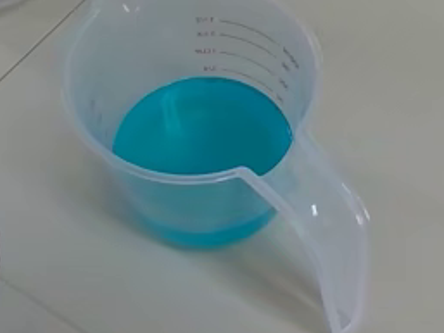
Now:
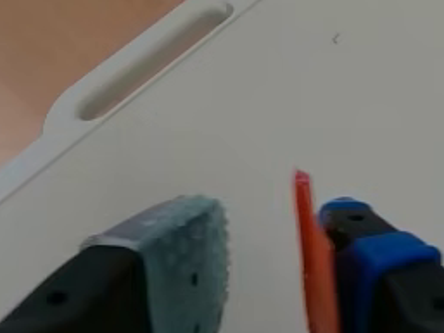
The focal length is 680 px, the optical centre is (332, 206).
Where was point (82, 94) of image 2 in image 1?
out of view
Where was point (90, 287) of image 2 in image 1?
on the gripper
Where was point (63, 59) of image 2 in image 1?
out of view
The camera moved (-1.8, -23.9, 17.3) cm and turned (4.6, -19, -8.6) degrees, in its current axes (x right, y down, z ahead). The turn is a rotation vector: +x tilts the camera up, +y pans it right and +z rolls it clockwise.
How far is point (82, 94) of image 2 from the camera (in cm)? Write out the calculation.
In image 1: out of view, so can't triangulate
Depth by eye ≈ 36.3 cm
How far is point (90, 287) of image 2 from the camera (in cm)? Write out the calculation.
In image 1: it moves with the camera, so can't triangulate
Depth by eye ≈ 9.2 cm
